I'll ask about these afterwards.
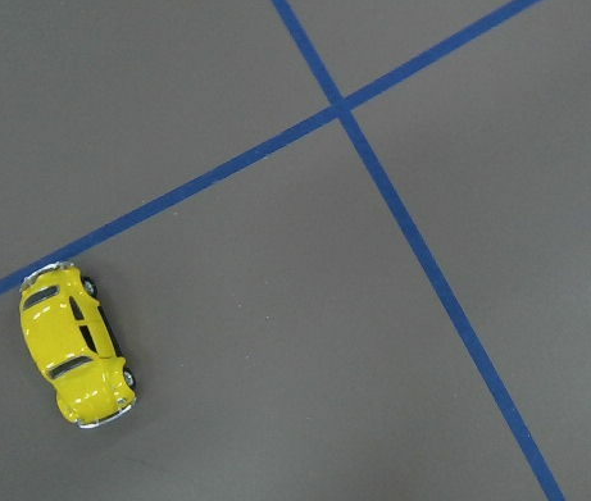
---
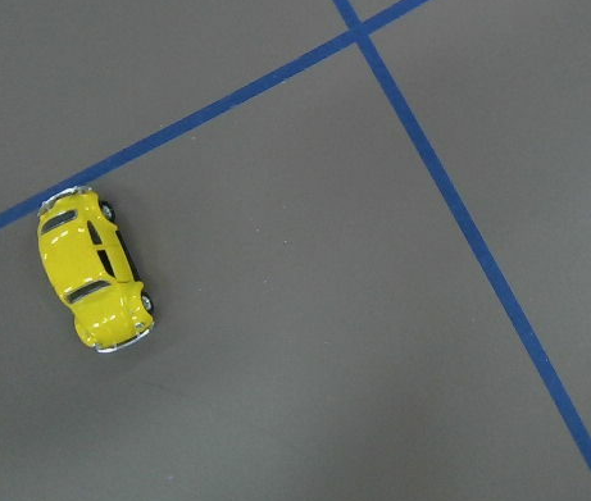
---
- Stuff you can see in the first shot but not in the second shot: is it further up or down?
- Up
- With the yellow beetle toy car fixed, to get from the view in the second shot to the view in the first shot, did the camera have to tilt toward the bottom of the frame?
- No
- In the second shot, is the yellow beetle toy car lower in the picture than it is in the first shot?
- No
